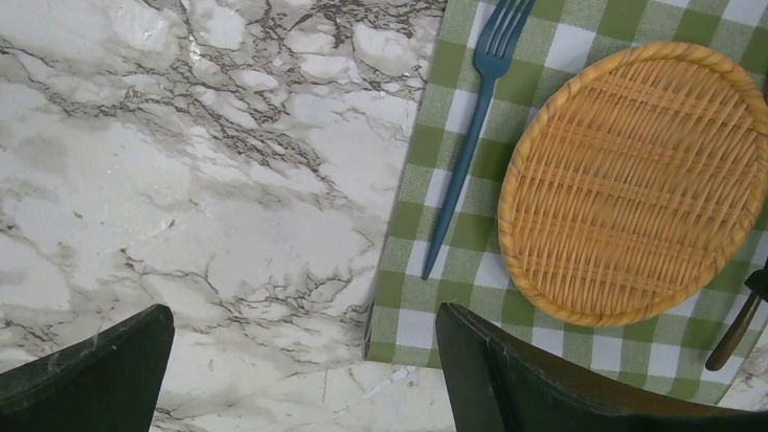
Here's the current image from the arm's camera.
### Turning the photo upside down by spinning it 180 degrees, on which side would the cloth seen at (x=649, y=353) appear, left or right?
Left

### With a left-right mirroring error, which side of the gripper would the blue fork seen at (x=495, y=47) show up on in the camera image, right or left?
Left

